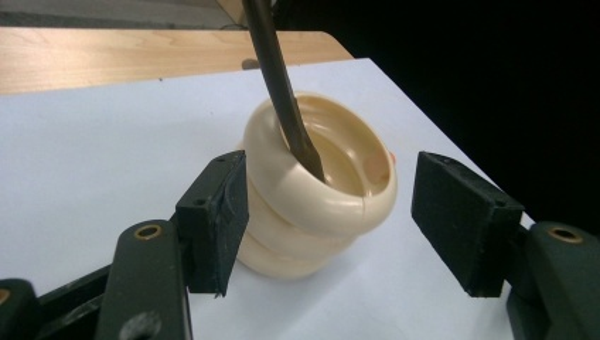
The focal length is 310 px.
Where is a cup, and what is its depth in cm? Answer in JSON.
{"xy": [319, 213], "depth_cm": 15.7}
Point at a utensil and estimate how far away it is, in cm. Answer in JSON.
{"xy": [279, 78], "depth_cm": 11.6}
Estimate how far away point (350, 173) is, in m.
0.22
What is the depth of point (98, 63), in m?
0.29
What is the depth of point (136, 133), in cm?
24.0
